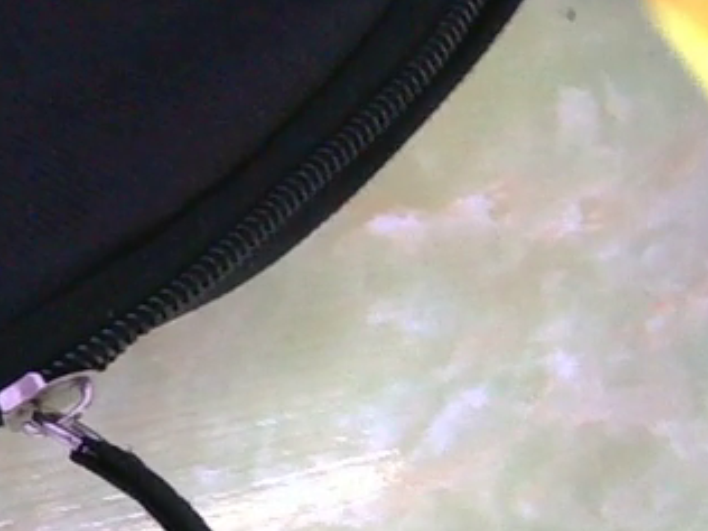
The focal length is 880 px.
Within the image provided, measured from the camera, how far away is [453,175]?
0.223 meters

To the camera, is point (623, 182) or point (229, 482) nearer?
point (229, 482)

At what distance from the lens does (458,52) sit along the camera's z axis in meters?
0.211

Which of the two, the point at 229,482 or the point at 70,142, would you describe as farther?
the point at 229,482

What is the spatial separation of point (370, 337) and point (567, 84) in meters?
0.082

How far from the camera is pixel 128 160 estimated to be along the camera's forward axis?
16.6 centimetres

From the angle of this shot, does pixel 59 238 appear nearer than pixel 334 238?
Yes

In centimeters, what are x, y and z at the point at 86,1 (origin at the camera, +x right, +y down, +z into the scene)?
(-5.1, -5.1, 16.5)

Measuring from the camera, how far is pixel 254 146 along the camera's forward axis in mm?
178

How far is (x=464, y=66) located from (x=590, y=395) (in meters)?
0.100

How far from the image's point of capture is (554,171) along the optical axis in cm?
23.7

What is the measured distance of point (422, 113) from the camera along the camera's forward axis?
210 millimetres

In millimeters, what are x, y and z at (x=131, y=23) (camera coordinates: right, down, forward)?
(-43, -47, 169)

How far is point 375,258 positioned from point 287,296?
24 mm

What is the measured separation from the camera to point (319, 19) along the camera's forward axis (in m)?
0.186

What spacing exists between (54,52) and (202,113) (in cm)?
3.1

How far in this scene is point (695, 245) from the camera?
10.47 inches

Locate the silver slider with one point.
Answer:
(45, 402)
